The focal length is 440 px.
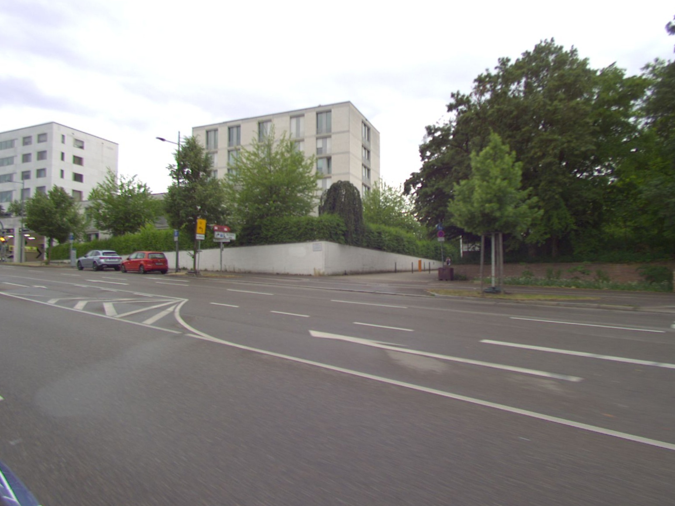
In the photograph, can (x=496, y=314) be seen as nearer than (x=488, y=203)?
Yes

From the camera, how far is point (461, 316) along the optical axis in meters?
11.3

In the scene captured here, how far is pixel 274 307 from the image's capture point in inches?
517

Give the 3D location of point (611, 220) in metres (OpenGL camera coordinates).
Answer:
(15.81, 1.84, -24.84)

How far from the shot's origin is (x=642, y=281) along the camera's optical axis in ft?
68.9

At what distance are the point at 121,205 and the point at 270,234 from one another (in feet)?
82.1

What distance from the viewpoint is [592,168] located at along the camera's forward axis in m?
23.6

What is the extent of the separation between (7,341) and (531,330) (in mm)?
10083

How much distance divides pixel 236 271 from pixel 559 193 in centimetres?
2341

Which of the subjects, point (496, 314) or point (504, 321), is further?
point (496, 314)

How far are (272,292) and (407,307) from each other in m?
7.21

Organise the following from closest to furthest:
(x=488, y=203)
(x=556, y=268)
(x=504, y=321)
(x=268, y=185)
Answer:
(x=504, y=321) < (x=488, y=203) < (x=556, y=268) < (x=268, y=185)

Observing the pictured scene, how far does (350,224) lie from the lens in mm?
32287

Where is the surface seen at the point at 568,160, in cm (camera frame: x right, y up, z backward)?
(1342, 523, -2512)

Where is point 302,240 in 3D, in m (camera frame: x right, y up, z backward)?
(-2.41, 0.87, -30.54)

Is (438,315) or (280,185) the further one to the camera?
(280,185)

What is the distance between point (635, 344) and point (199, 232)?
24.2m

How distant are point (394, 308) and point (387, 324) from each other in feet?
10.5

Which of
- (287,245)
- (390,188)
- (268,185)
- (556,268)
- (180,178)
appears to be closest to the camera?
(556,268)

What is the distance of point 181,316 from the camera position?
11245 mm

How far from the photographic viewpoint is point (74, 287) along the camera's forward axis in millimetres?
20947

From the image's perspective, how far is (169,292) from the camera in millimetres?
18208

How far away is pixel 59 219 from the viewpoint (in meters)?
42.2
